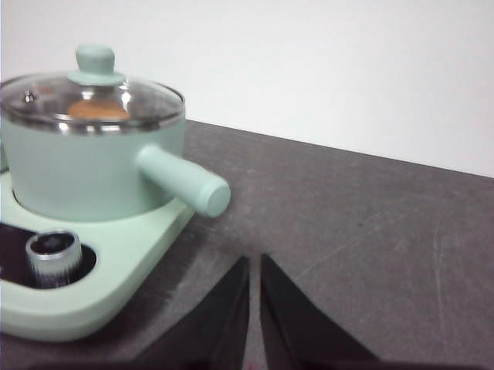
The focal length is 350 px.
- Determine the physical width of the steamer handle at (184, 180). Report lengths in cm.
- Roughly 3.0 centimetres.
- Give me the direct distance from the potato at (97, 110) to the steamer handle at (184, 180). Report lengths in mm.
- It comes to 90 millimetres.
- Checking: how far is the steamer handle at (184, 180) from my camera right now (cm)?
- Its depth is about 25.7 centimetres.
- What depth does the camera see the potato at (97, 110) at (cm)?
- About 27.2 centimetres from the camera.
